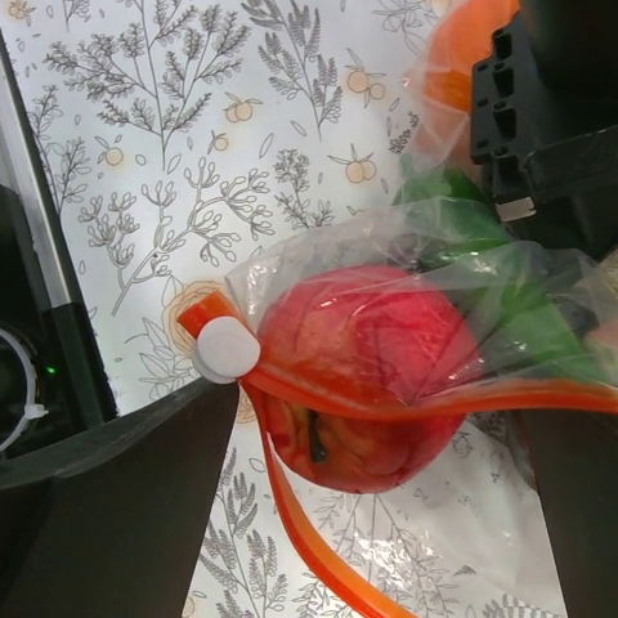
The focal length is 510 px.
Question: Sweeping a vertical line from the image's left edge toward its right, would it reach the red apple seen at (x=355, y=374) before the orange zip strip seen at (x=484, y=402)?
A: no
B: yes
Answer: B: yes

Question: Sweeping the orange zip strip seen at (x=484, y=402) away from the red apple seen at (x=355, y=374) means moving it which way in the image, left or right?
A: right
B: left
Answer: A: right

